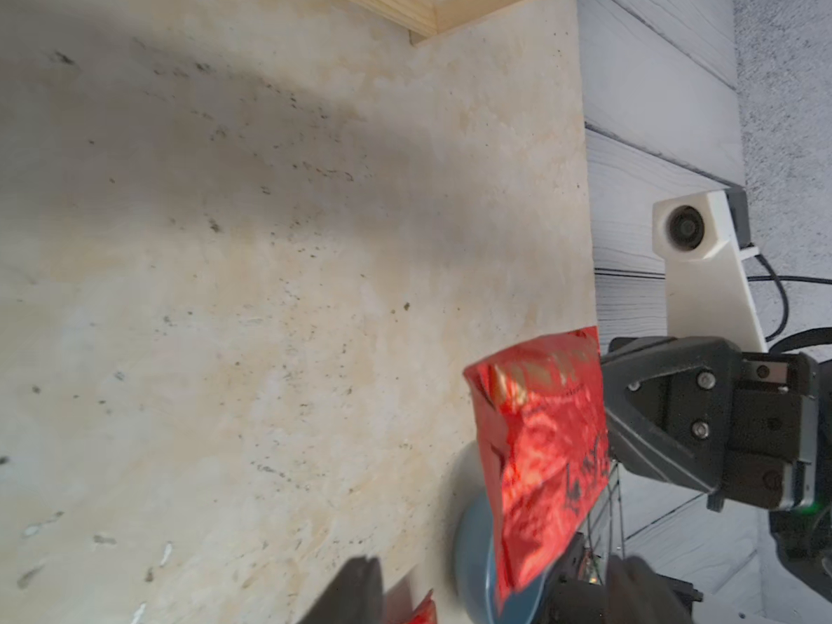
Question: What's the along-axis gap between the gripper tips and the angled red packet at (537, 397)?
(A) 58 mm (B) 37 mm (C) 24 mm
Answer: (B)

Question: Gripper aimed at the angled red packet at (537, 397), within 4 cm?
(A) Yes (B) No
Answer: (A)

